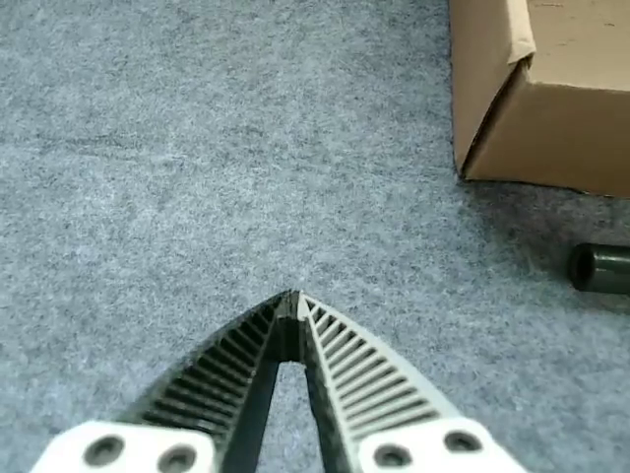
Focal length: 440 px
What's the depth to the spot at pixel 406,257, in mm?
172 millimeters
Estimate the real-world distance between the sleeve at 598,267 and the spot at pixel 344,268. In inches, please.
3.5 inches
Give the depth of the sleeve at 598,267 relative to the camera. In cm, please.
15.4 centimeters
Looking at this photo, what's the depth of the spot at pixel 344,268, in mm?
171 millimeters
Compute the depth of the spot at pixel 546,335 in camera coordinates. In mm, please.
160 millimeters
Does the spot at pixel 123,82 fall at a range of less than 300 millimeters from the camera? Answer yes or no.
yes
